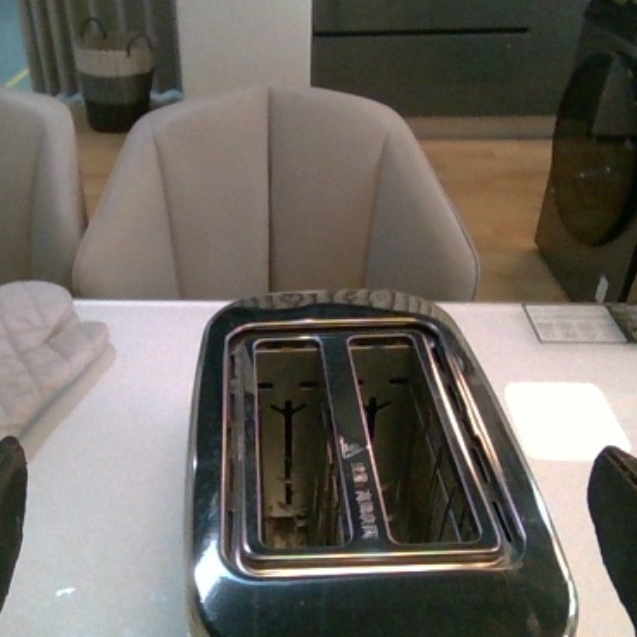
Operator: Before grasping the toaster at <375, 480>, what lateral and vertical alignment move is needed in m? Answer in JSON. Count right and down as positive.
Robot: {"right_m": 0.046, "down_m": 0.144}
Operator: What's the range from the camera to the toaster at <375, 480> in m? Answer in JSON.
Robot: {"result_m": 0.301}
